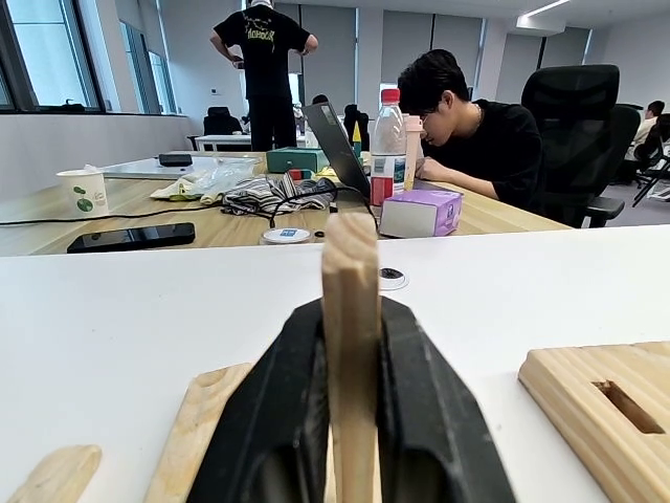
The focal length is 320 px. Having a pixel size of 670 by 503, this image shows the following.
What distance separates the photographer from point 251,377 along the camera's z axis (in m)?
0.063

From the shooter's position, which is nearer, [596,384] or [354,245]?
[354,245]

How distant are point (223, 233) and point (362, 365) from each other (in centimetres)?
43.5

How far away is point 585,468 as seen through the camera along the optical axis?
5.69 inches

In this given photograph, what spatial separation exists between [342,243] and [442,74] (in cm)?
101.4

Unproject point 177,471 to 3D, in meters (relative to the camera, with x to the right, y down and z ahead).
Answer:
(-0.068, 0.079, 0.129)

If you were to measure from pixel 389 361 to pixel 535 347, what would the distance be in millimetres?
202

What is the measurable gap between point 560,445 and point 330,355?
153 millimetres

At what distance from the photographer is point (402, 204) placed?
0.454 meters

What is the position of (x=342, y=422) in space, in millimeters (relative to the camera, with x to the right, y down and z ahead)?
(-1, 37, 82)

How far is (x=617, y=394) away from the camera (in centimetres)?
15.5

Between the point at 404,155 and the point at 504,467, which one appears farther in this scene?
the point at 404,155

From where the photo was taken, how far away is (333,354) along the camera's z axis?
71mm

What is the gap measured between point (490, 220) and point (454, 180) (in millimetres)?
347

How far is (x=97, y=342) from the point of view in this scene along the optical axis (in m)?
0.216

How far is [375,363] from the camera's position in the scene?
7.2cm

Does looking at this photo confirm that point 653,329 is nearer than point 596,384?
No

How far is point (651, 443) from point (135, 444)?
0.748 ft

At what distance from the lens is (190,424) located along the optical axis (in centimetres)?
14.7

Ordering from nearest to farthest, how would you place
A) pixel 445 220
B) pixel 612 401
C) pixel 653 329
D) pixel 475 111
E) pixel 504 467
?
pixel 504 467 → pixel 612 401 → pixel 653 329 → pixel 445 220 → pixel 475 111

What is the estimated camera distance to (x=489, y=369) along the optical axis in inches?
7.92

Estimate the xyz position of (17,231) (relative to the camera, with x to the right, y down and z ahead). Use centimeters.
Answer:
(-47.5, -6.7, 45.5)

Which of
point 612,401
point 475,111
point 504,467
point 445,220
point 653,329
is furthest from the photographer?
point 475,111
